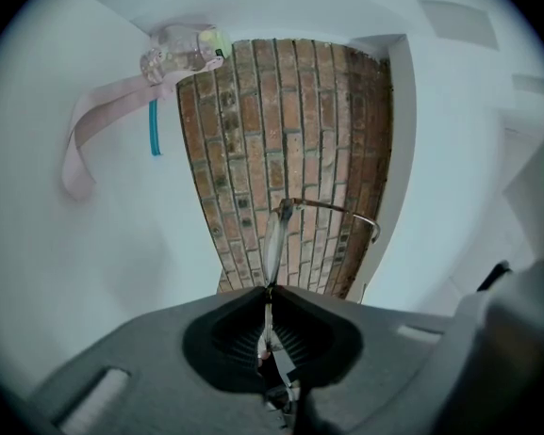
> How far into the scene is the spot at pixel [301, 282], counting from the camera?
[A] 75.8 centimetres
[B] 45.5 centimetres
A
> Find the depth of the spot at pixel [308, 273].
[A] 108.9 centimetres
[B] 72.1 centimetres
B
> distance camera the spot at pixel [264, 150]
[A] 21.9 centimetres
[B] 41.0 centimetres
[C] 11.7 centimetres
B
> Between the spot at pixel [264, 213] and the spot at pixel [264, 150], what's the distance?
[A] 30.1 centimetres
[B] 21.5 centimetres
B
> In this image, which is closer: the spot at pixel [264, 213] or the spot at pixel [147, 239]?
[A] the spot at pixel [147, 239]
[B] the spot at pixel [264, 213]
A
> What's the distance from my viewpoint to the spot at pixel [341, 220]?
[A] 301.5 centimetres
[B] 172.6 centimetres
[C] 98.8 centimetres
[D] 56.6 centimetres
D
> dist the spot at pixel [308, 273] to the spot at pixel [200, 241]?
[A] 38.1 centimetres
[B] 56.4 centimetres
B
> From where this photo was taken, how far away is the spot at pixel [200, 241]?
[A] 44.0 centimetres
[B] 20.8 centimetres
A
